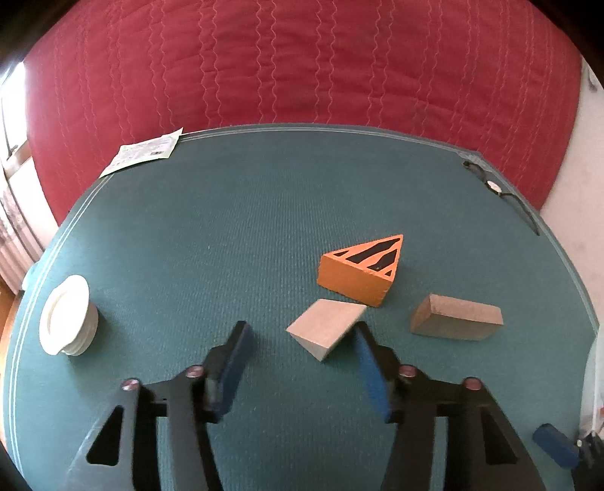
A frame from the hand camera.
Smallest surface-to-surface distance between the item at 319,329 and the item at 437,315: 32 millimetres
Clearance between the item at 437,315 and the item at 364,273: 20 millimetres
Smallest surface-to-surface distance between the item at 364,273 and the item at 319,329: 11 millimetres
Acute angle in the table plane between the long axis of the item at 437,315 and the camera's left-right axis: 12°
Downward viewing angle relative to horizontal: 47°
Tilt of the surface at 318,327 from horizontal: 30°
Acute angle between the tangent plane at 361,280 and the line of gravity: 0°
